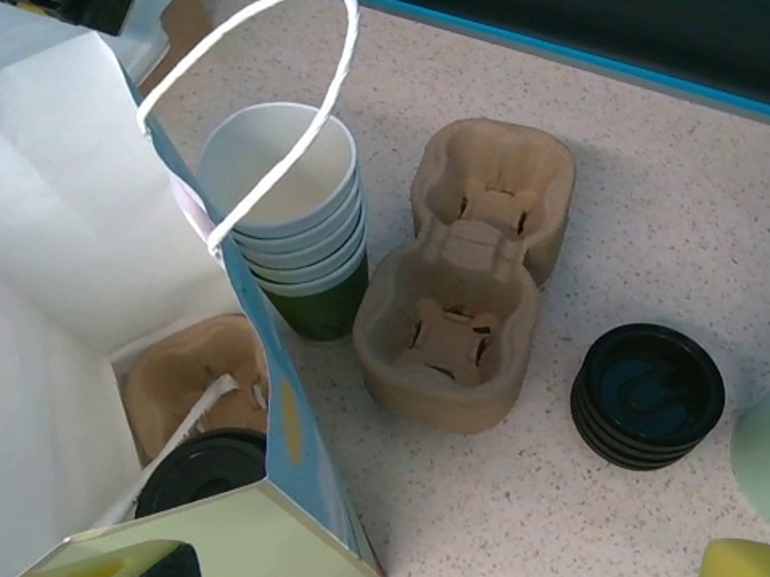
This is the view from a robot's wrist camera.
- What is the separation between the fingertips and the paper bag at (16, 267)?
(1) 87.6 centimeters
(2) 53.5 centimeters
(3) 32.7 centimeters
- (3)
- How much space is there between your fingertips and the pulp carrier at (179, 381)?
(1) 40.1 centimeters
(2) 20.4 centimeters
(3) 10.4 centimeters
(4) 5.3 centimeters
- (1)
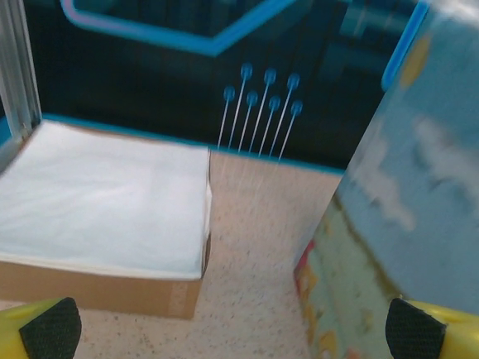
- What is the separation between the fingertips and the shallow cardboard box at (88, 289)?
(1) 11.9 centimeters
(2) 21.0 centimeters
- (2)
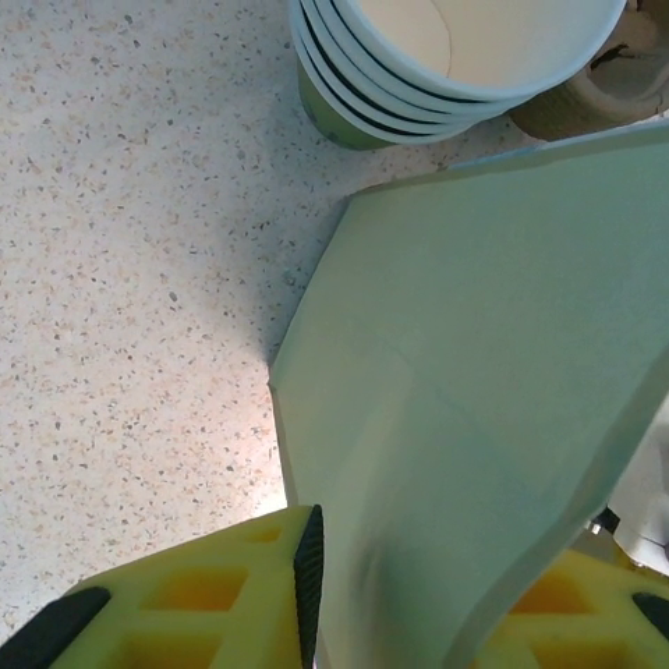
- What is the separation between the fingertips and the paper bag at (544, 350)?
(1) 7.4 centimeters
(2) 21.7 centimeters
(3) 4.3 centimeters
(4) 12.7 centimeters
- (3)
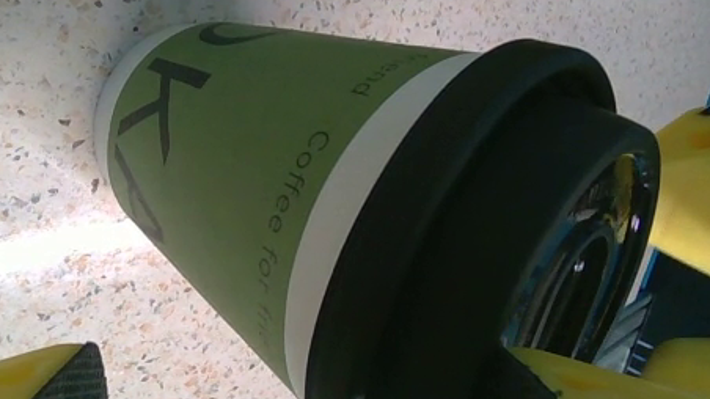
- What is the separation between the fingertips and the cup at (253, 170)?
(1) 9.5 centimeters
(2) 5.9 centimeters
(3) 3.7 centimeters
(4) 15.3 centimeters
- (3)
